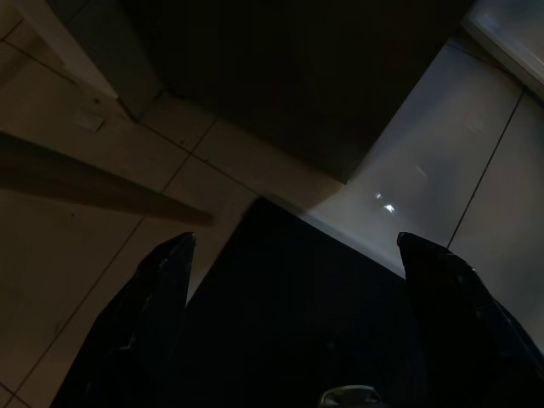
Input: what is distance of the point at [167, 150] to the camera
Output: Estimated at 77.5 centimeters.
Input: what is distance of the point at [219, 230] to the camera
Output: Estimated at 71.0 centimeters.
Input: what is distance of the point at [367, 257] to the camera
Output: Estimated at 68.5 centimeters.
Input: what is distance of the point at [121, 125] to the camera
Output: Estimated at 79.6 centimeters.
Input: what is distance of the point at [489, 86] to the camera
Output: Estimated at 81.3 centimeters.
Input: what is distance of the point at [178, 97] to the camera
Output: Estimated at 81.6 centimeters.
